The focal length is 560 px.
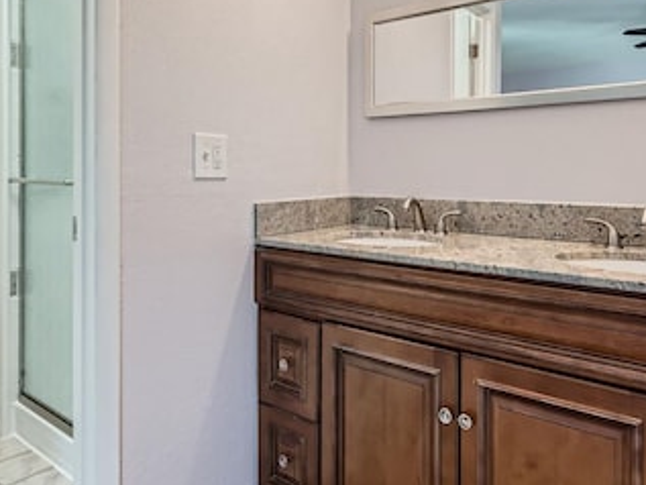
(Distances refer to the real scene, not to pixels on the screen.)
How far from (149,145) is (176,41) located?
29cm

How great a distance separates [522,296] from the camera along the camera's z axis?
47.4 inches

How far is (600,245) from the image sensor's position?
1557 millimetres

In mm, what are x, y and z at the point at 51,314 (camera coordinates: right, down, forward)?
(-1050, 264, 2274)

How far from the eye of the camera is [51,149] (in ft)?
7.11

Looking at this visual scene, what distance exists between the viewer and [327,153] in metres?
1.97

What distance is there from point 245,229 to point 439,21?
0.94 m

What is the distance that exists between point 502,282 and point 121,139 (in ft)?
3.11

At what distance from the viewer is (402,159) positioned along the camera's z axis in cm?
194

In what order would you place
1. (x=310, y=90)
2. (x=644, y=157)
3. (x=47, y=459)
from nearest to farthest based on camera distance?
(x=644, y=157) < (x=310, y=90) < (x=47, y=459)

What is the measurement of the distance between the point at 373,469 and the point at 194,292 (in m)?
0.66

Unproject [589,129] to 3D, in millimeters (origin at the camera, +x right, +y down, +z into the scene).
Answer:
(766, -328, 1546)

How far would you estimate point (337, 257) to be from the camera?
1.51 metres

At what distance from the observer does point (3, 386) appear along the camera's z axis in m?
2.37

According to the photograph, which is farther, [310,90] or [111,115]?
[310,90]

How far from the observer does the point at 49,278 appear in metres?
2.25

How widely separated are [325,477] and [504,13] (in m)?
1.47

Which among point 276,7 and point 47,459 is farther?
point 47,459

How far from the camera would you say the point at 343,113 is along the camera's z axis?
202cm

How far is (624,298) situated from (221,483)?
1.22m

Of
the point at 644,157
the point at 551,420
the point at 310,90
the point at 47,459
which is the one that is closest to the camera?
the point at 551,420

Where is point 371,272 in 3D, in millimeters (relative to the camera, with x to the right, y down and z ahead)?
(127, 67, 1448)

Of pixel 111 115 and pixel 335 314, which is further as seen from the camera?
pixel 335 314
